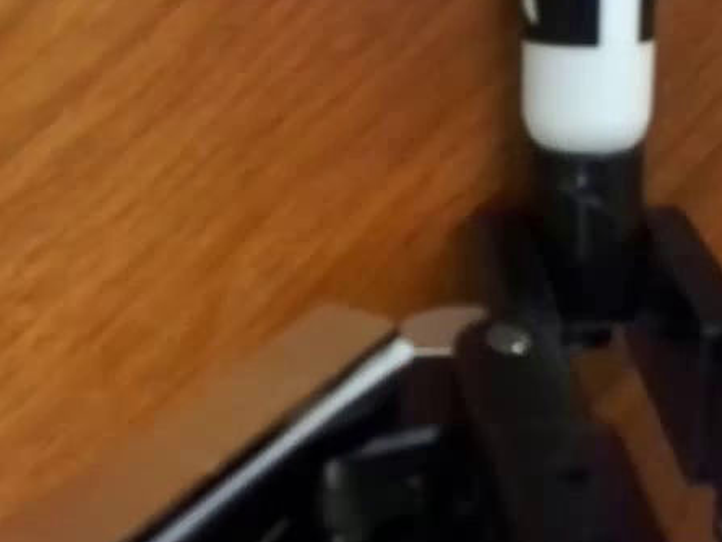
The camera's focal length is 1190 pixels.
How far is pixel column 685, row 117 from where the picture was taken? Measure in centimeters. Maybe 16 cm.
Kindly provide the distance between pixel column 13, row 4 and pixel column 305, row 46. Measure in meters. 0.04 m or so.
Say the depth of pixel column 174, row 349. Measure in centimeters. Estimated at 17 cm.
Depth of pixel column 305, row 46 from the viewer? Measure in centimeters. The depth is 16 cm.
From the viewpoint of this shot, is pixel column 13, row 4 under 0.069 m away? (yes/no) no
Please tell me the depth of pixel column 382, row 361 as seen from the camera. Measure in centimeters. It's 12 cm away.
